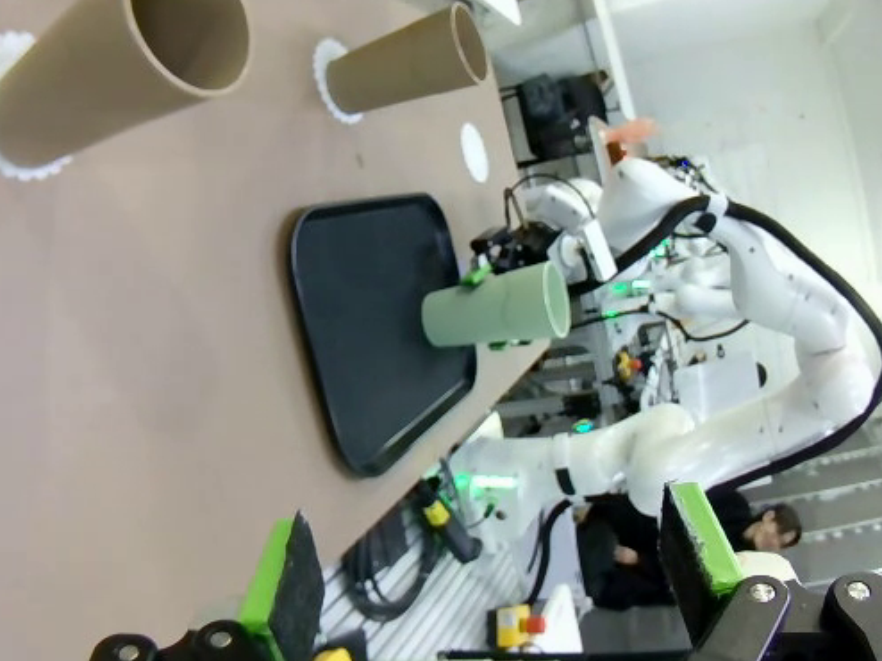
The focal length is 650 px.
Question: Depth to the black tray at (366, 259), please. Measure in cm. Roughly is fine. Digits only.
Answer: 67

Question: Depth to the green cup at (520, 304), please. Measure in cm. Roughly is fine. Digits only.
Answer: 72

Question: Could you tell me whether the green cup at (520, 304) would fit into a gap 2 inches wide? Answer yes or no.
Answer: No

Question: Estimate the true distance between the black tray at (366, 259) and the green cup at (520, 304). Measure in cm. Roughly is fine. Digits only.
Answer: 18

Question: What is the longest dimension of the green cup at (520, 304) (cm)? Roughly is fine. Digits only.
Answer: 18

